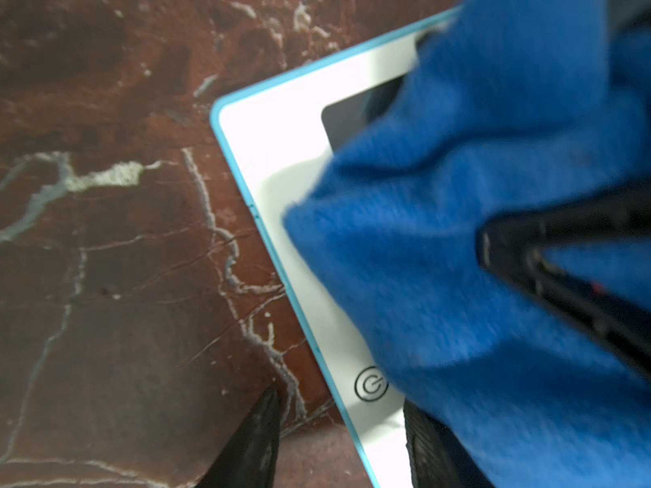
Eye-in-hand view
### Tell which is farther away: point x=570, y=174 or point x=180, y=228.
Point x=180, y=228.

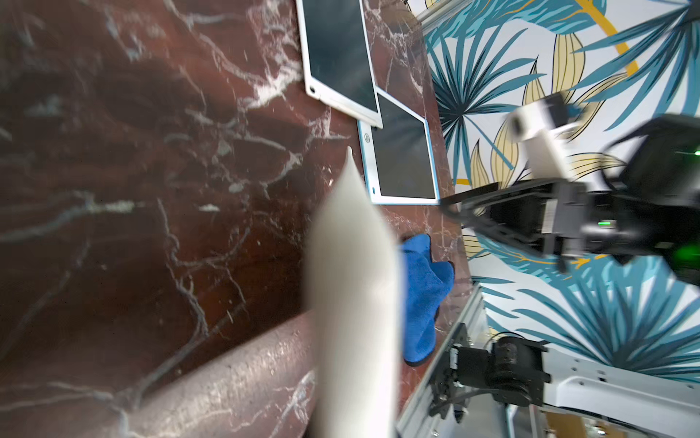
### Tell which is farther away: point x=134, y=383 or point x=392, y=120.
Point x=392, y=120.

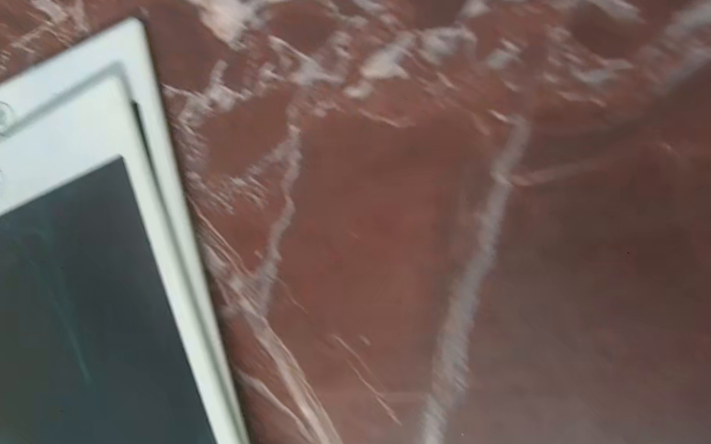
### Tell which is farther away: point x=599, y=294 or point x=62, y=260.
Point x=62, y=260.

